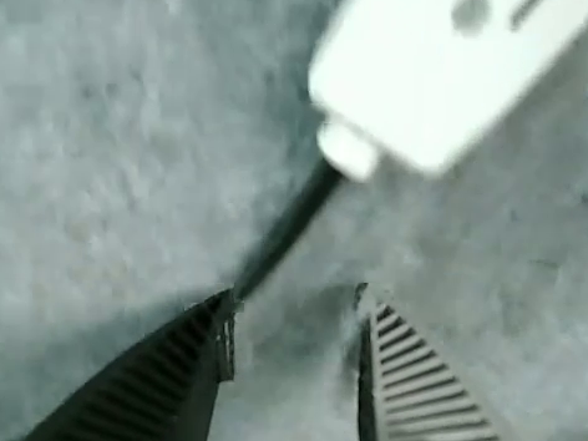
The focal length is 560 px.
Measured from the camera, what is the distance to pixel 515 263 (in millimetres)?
130

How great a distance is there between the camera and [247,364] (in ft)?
0.444

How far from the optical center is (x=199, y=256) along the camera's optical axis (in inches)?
4.75

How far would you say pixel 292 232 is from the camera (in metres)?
0.118

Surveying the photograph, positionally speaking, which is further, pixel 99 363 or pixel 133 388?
pixel 99 363

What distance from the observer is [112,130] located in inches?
4.18

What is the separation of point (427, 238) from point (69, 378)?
8.9 cm

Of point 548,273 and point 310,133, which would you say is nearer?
point 310,133

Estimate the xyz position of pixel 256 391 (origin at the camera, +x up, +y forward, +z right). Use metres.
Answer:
(-0.043, 0.140, -0.009)

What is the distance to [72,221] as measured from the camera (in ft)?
0.372

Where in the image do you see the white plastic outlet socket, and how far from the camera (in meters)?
(476,35), 0.083 meters

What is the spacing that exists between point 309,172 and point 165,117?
0.031 m

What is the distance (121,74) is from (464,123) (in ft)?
0.198

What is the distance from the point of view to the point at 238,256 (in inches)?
4.79

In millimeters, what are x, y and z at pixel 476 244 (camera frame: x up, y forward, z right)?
(-5, 127, 40)

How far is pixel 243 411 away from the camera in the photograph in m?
0.142

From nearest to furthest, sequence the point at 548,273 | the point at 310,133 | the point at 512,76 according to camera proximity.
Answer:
1. the point at 512,76
2. the point at 310,133
3. the point at 548,273

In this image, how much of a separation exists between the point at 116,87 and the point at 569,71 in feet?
0.283

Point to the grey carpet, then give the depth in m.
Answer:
(54, 112), 0.103 m
